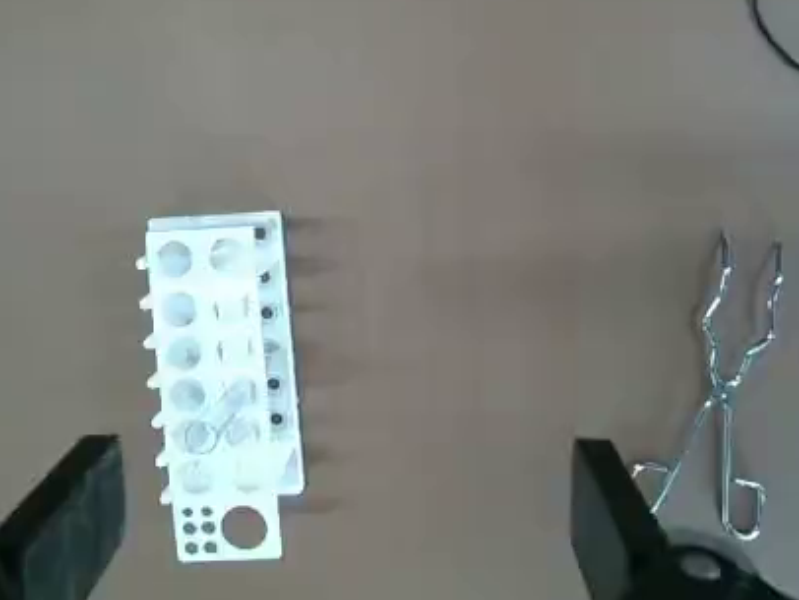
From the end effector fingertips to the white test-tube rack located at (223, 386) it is 35.9 cm.
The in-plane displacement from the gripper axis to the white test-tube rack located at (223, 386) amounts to 10.7 cm left and 11.1 cm down.
